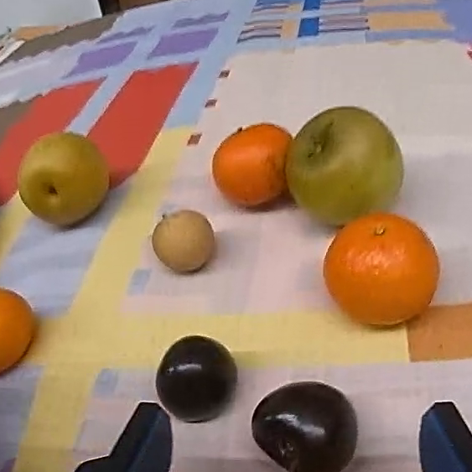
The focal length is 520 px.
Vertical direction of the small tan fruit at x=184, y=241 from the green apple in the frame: down
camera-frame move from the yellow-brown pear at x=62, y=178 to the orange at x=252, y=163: 0.09 m right, 0.00 m up and 0.01 m back
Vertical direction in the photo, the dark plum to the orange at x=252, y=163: up.
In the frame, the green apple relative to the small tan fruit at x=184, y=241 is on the right.
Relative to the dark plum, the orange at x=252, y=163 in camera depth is farther.
